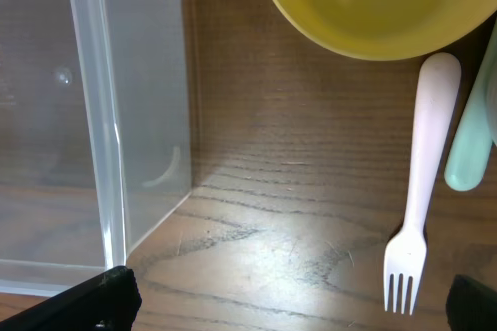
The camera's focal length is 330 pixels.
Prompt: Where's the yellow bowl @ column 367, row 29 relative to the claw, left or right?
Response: right

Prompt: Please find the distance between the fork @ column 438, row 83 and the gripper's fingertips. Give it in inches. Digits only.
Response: 5.7

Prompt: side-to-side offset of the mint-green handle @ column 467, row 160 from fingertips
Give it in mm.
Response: right: 102

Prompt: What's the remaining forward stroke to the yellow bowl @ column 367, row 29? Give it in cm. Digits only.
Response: 12.4

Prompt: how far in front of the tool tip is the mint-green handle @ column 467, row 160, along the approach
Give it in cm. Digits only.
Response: 10.1

